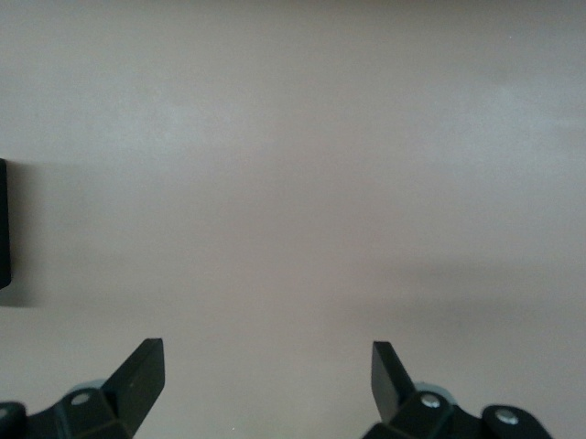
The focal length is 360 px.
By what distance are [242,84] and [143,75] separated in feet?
0.54

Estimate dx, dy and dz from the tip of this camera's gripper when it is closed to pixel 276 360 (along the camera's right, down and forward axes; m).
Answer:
(-0.021, 0.185, 0.454)

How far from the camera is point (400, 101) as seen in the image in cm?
56.6

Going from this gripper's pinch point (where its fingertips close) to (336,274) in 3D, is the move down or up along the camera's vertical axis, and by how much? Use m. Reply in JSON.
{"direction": "down", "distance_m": 0.031}

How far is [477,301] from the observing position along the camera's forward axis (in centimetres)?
59.6

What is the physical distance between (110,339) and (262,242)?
32.4cm

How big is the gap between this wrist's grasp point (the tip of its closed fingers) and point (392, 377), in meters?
0.06

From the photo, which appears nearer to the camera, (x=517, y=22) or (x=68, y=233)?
(x=517, y=22)

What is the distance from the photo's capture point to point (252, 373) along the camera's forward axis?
2.039ft

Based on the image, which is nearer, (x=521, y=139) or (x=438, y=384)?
(x=521, y=139)

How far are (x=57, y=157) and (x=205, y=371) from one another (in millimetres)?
447

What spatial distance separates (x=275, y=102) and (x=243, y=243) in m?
0.24

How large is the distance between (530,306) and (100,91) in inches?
31.65

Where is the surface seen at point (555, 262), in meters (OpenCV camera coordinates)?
(0.434, 0.070, 0.585)

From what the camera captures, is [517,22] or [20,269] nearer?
[517,22]

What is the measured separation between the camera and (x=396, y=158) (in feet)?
1.89

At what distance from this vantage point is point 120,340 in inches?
24.49

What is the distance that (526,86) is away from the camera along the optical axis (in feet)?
1.83

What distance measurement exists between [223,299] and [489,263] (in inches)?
17.81

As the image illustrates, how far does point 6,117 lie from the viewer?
58.7cm

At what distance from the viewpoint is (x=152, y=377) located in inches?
5.47

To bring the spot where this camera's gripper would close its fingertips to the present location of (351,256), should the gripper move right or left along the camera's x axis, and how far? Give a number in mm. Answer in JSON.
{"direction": "right", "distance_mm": 104}

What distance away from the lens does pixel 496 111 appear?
1.847 ft

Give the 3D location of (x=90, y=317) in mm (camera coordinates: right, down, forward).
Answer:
(-362, 171, 620)

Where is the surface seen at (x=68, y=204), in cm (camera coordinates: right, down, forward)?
(-38.8, -2.8, 60.0)
